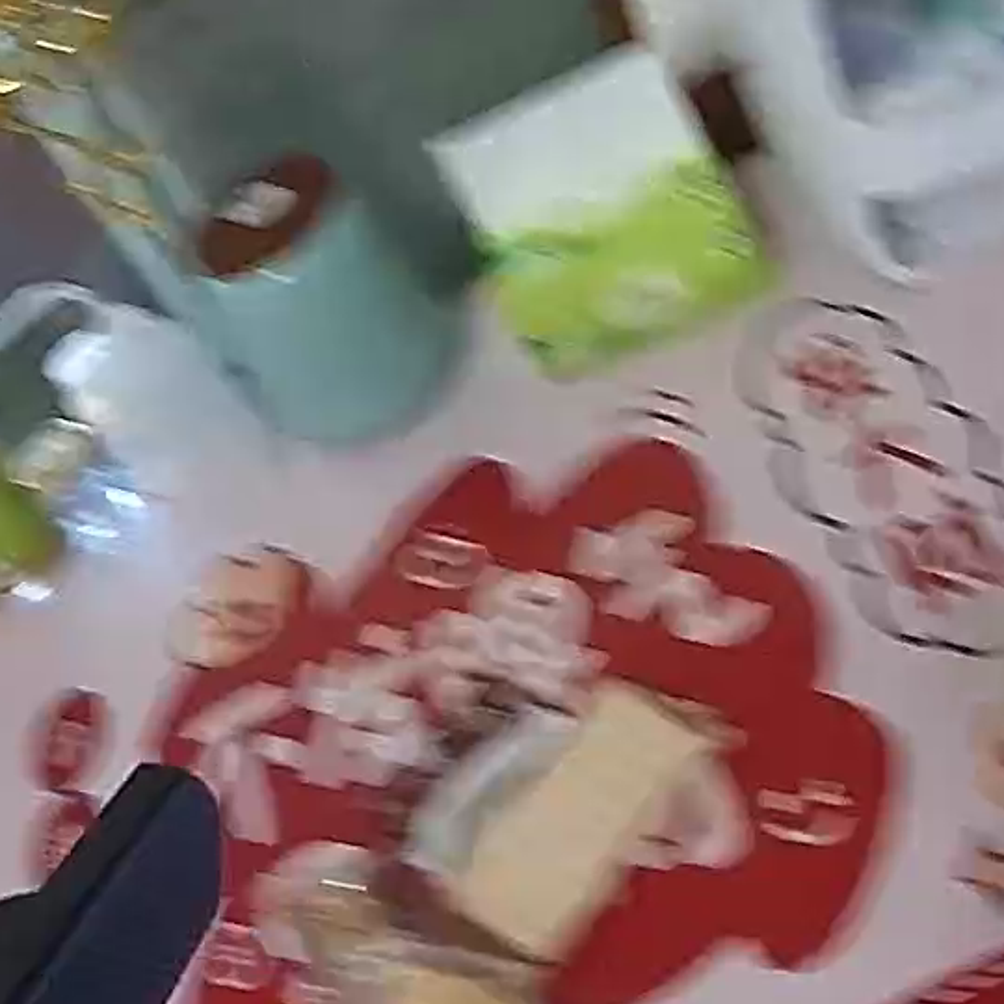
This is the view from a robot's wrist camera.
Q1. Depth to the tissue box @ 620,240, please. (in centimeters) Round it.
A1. Around 56cm

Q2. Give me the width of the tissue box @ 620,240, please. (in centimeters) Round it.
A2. Around 13cm

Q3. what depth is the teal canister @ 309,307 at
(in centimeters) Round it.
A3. Around 55cm

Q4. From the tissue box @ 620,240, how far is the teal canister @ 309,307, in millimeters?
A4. Around 158mm

